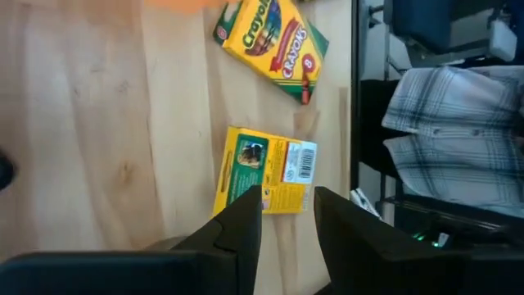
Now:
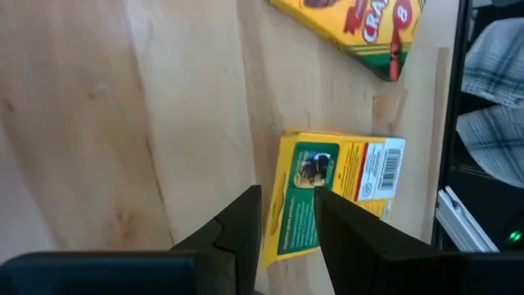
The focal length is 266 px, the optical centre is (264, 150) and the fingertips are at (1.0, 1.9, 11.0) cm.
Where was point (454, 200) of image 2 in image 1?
[363, 198]
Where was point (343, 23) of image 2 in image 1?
[269, 65]
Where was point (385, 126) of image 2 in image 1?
[304, 134]
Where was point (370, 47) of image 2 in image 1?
[287, 81]
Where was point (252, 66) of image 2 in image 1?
[213, 86]
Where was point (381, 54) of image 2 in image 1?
[295, 85]
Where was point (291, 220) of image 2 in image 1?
[235, 186]
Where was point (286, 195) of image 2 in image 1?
[233, 168]
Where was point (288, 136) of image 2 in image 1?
[233, 128]
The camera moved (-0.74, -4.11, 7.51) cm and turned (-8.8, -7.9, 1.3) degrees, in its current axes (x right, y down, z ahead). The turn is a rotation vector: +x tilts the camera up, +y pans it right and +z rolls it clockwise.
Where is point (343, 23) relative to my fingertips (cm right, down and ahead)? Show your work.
In image 1: (269, 65)
Lens distortion: small
With the camera's turn undone = (269, 65) rotated by (8.8, 7.9, -1.3) degrees = (305, 15)
Shift in x = 305 - 343 = -38 px
Pixels from centre = 305 - 264 = 41 px
Depth = (focal length * move right - pixels from centre * move ahead) / shift = (266 * (-0.74) - 41 * 7.51) / (-38) = (-196.84 - 307.91) / (-38) = -504.75 / (-38) = 13.3 cm
Right of the camera = (x - centre x) * depth / focal length = (343 - 264) * 13.3 / 266 = 4.0 cm
Down from the camera = (y - centre y) * depth / focal length = (23 - 150) * 13.3 / 266 = -6.4 cm
From the fingertips = (right, down, depth) - fingertips = (4.0, -6.4, 13.3) - (1.0, 1.9, 11.0) = (3.0, -8.3, 2.3) cm
Between the fingers? no
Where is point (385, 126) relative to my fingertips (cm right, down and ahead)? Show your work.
In image 1: (304, 134)
Lens distortion: small
With the camera's turn undone = (304, 134) rotated by (8.8, 7.9, -1.3) degrees = (343, 90)
Shift in x = 343 - 385 = -42 px
Pixels from centre = 343 - 264 = 79 px
Depth = (focal length * move right - pixels from centre * move ahead) / shift = (266 * (-0.74) - 79 * 7.51) / (-42) = (-196.84 - 593.29) / (-42) = -790.13 / (-42) = 18.8 cm
Right of the camera = (x - centre x) * depth / focal length = (385 - 264) * 18.8 / 266 = 8.6 cm
Down from the camera = (y - centre y) * depth / focal length = (126 - 150) * 18.8 / 266 = -1.7 cm
From the fingertips = (right, down, depth) - fingertips = (8.6, -1.7, 18.8) - (1.0, 1.9, 11.0) = (7.6, -3.6, 7.8) cm
Between the fingers? no
